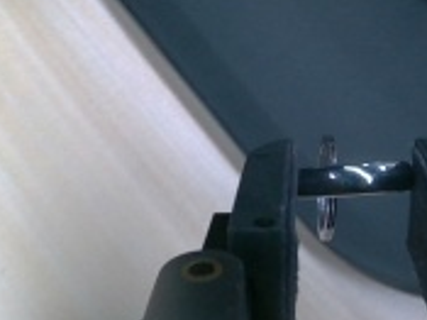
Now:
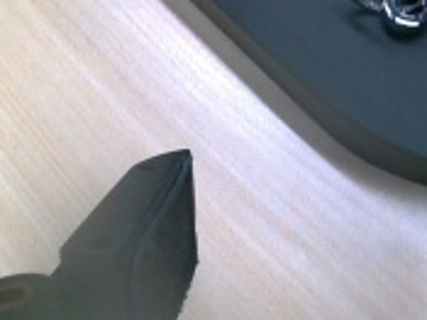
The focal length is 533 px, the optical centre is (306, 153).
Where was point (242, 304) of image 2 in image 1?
out of view
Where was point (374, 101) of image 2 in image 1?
[348, 206]
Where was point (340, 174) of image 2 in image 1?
[316, 265]
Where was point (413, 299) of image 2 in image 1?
out of view
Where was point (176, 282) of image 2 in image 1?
on the gripper
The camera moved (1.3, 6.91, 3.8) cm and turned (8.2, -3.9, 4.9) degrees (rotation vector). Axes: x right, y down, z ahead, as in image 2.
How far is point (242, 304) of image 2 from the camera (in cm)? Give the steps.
Same point in image 1: out of view, so can't triangulate
Depth by eye ~ 16.3 cm
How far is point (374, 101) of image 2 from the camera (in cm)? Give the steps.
Same point in image 1: (348, 206)
Lens distortion: small
Corrected for the turn = (348, 206) rotated by (-8.2, 3.9, -4.9) degrees = (394, 280)
Disparity in y = 280 - 101 = 179 px
Pixels from centre = 280 - 153 = 127 px
Depth = (focal length * move down - pixels from centre * move ahead) / disparity = (533 * 6.91 - 127 * 3.8) / 179 = (3683.03 - 482.6) / 179 = 3200.43 / 179 = 17.9 cm
